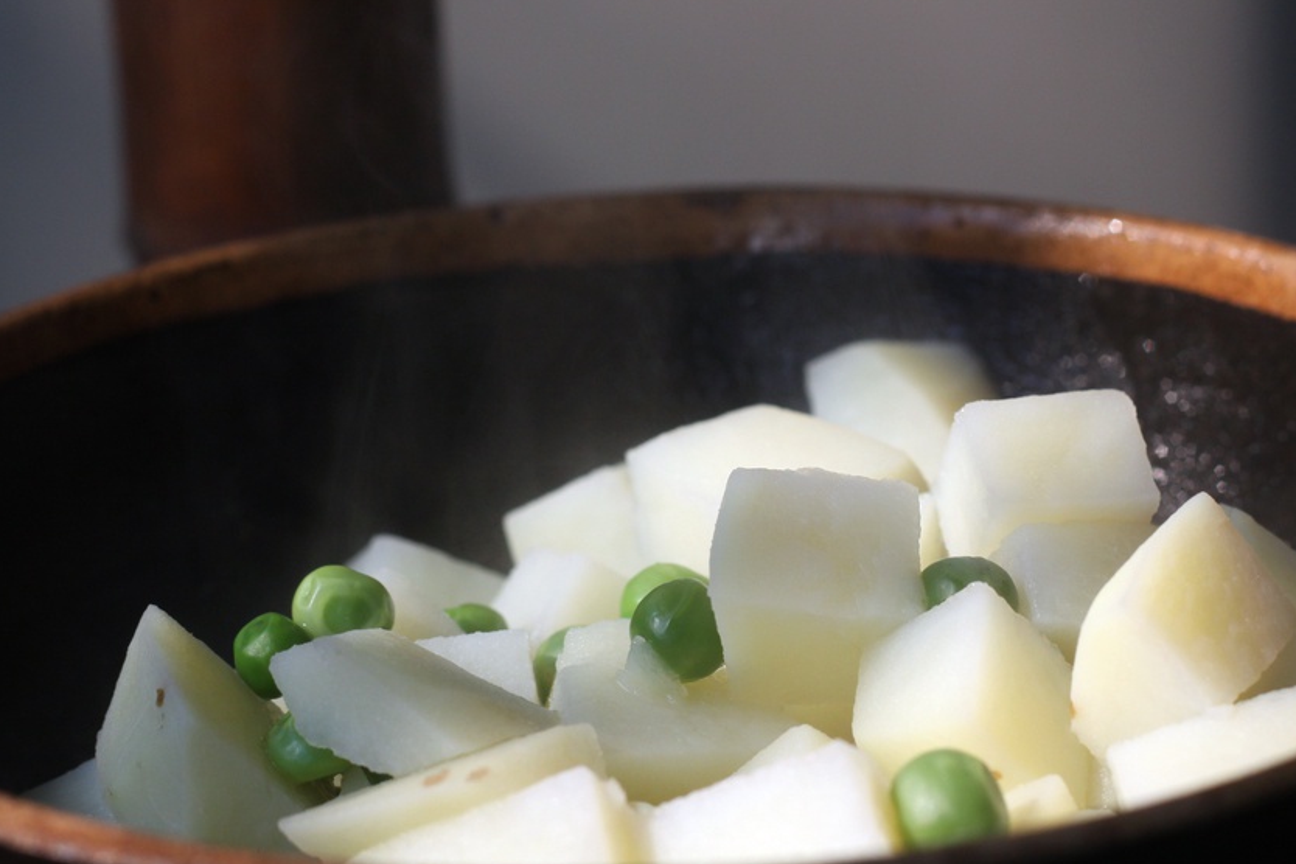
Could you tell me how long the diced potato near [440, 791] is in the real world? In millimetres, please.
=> 27 millimetres end to end.
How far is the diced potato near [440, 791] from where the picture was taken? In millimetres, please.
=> The camera is 240 millimetres from the diced potato near [440, 791].
